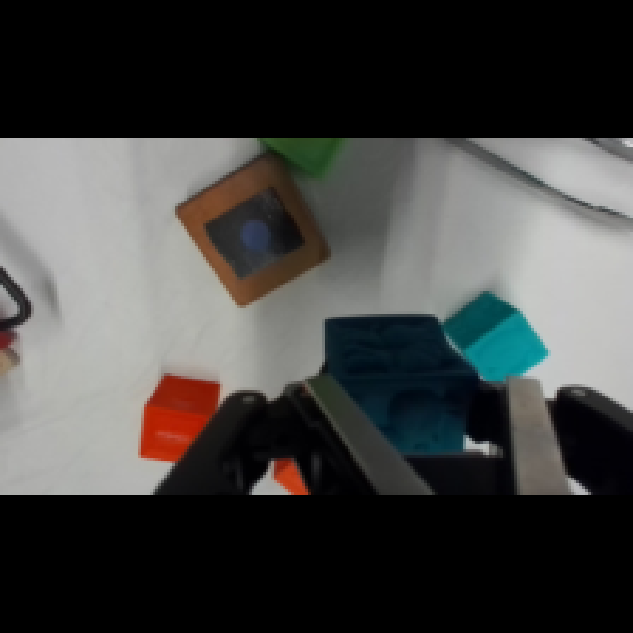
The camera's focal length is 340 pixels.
Looking at a transparency of this image from its reverse side, is the cyan cube near (490, 332) to the left or right? left
To line the wooden block near (252, 227) up horizontally with the cyan cube near (490, 332) in the image, which way should it not slide, left or right? left
